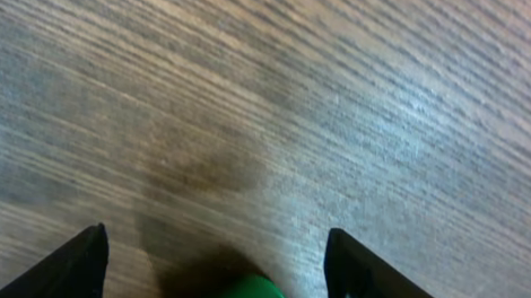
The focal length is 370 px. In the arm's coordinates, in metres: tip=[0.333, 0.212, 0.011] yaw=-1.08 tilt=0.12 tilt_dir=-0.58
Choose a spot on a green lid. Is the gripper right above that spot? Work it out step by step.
Green lid: pixel (255, 297)
Where the gripper would land: (208, 198)
Offset right in the image ≈ 0.015 m
Offset up in the image ≈ -0.033 m
Image right, in the arm's axes = (cos(yaw), sin(yaw)) = (cos(-1.08), sin(-1.08)) = (0.471, -0.882)
Image up, in the arm's axes = (-sin(yaw), cos(yaw)) = (0.882, 0.471)
Move = offset right * image right + offset up * image up = 0.015 * (0.471, -0.882) + (-0.033) * (0.882, 0.471) = (-0.022, -0.029) m
Goal = tip + move = (0.333, 0.212) + (-0.022, -0.029) = (0.311, 0.183) m
Distance to move = sqrt((-0.022)^2 + (-0.029)^2) = 0.036 m
Lined up (within 0.02 m)? 0.036 >= 0.02, so no
